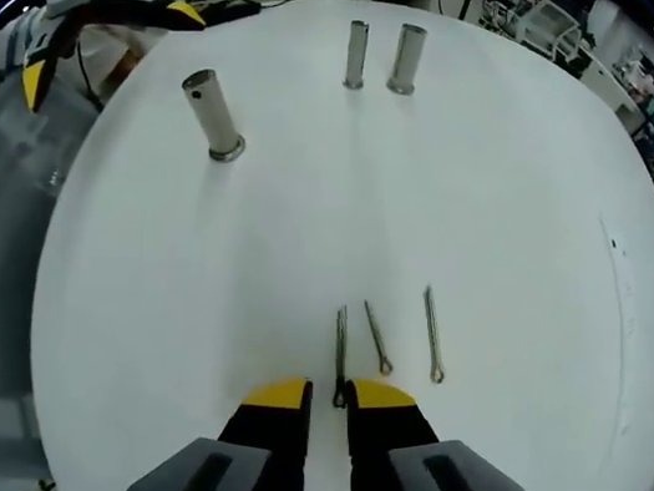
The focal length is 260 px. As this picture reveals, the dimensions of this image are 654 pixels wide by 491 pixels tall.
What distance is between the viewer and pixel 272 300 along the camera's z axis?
13.3cm

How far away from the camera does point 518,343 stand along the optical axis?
12.5 centimetres

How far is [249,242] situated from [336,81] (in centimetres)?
16.4

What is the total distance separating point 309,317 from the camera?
13.0 centimetres

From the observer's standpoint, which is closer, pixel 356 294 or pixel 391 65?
pixel 356 294

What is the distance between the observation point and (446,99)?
0.665 ft

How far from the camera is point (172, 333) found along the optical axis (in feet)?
0.405

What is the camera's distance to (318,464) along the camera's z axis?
0.331 feet

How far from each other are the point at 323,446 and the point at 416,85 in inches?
11.29

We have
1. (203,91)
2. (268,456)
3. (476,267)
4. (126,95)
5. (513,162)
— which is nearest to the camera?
(268,456)

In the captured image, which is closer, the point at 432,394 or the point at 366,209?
the point at 432,394

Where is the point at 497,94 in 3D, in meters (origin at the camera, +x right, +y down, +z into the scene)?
(0.196, -0.178, 0.220)

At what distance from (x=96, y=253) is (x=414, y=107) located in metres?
0.275

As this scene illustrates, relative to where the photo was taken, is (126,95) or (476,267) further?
(126,95)

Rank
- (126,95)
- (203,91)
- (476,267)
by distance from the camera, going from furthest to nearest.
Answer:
(126,95) > (476,267) > (203,91)

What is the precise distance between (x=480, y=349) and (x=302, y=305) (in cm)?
10.5

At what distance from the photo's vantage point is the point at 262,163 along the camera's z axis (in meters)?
0.165

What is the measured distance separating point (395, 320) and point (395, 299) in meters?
0.011

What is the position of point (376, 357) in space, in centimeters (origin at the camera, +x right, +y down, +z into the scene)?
(2.6, 5.6, 12.3)

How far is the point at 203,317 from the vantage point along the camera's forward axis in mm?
128

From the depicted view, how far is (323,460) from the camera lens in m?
0.102

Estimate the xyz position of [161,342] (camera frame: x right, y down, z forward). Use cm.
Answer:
(-9.4, 5.3, 12.1)

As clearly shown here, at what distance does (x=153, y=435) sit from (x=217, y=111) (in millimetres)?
194
